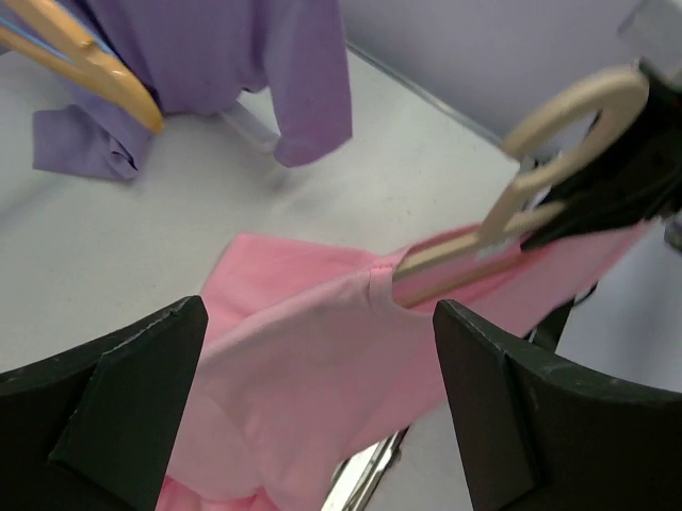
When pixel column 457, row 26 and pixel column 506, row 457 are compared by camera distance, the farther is pixel column 457, row 26.
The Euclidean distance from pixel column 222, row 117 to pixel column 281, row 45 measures 9.5 inches.
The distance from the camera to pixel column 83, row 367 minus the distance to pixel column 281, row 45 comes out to -12.7 inches.
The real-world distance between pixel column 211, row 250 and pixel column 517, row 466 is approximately 19.1 inches.
